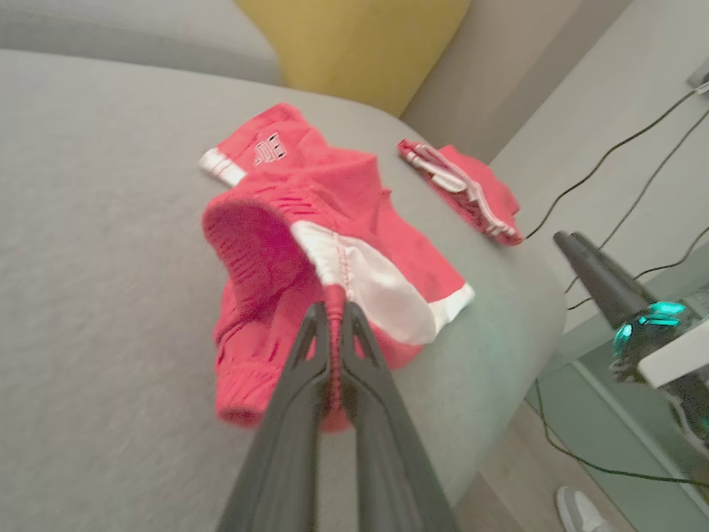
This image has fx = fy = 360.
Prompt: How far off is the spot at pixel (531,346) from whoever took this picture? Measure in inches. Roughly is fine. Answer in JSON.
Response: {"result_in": 16}

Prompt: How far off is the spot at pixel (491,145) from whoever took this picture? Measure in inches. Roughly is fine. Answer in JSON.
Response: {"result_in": 39}

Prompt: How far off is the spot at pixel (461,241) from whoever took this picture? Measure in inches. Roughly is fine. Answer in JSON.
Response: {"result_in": 18}

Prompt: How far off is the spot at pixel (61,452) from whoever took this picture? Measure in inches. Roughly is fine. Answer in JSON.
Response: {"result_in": 5}

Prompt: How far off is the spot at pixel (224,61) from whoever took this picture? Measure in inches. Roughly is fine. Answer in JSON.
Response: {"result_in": 24}

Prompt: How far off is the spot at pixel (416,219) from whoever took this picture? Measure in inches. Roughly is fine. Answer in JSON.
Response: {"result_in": 17}

